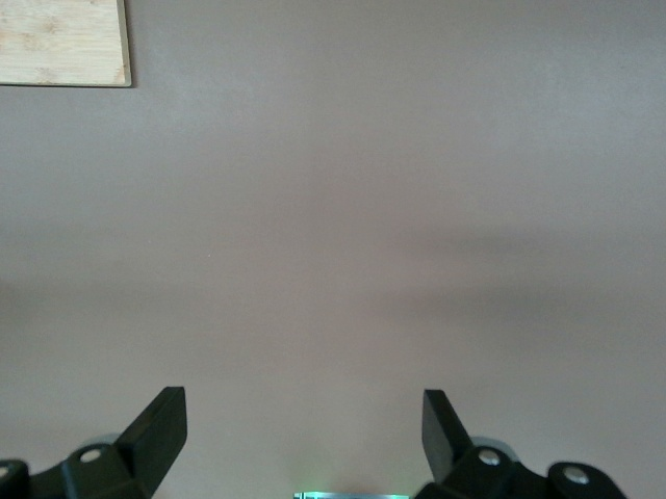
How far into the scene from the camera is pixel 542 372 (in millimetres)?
612

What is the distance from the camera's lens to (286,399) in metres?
0.627

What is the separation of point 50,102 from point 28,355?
37.7 cm

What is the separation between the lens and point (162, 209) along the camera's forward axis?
0.550m

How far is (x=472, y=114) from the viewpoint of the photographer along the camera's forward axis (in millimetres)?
516

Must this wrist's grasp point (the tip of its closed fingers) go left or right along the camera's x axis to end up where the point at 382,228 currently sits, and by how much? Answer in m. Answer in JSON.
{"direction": "right", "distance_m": 0.075}

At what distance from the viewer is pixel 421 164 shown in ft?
1.747

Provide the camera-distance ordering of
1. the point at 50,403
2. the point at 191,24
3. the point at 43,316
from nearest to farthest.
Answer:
the point at 191,24 < the point at 43,316 < the point at 50,403

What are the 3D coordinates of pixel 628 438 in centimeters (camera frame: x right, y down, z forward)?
(47.0, 30.1, 64.1)

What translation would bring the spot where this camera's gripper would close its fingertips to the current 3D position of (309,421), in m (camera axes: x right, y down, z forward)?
(-0.031, 0.211, 0.474)

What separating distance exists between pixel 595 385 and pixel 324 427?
428 millimetres

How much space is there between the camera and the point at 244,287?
57.9 cm

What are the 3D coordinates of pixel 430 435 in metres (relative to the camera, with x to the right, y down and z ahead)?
(0.033, 0.065, 0.141)

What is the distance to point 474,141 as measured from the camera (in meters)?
0.525

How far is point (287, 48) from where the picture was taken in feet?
1.629

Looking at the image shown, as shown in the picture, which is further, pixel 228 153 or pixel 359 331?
pixel 359 331

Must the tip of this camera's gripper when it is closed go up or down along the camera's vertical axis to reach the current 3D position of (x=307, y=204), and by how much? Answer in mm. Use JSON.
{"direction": "up", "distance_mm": 123}

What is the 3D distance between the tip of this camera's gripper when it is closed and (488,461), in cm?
8.0

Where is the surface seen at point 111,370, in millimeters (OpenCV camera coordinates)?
(-345, 184, 615)

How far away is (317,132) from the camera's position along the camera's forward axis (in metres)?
0.522

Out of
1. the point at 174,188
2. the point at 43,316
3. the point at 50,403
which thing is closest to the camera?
the point at 174,188

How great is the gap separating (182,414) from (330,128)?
432 mm

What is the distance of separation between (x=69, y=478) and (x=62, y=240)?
0.569m

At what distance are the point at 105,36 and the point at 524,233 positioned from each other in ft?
1.954

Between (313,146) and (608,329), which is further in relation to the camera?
(608,329)

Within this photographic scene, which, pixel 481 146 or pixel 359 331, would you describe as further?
pixel 359 331

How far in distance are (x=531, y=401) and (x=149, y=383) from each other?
596 mm
